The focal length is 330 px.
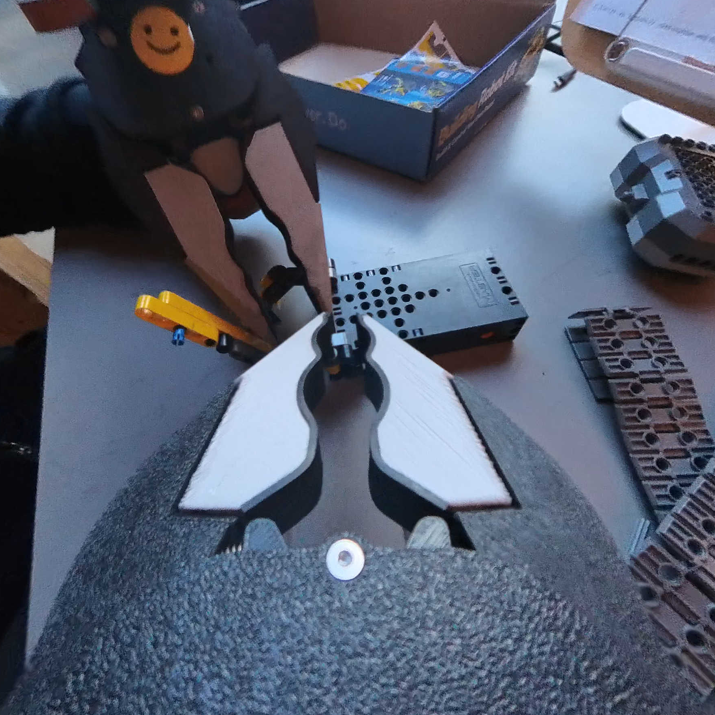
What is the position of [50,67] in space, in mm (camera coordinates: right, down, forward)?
(-2442, -2310, 2469)

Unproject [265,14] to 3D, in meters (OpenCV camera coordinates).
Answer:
(-0.114, -0.423, 0.390)

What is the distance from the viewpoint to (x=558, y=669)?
43 millimetres

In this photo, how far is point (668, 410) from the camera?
163mm

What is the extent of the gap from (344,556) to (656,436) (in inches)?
6.97

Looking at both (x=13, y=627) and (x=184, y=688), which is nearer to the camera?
(x=184, y=688)

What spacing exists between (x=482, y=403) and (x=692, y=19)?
29.7cm

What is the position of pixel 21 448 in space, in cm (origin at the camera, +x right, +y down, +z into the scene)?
(-27.6, 7.4, 26.1)

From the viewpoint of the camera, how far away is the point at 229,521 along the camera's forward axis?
6.1cm

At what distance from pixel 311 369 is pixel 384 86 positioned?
404mm

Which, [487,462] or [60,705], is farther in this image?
[487,462]

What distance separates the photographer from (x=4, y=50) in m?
2.749

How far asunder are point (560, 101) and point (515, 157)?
0.379 feet

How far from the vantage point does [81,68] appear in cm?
13.3

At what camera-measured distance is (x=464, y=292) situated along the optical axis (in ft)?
0.626

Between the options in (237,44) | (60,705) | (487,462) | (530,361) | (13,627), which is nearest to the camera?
(60,705)

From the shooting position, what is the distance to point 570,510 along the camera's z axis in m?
0.065

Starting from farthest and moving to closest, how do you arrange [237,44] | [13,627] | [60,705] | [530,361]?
[13,627] → [530,361] → [237,44] → [60,705]

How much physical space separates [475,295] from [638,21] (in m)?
0.224

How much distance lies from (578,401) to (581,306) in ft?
0.220

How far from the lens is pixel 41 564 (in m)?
0.154

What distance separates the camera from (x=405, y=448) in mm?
76

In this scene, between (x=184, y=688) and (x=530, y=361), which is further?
(x=530, y=361)
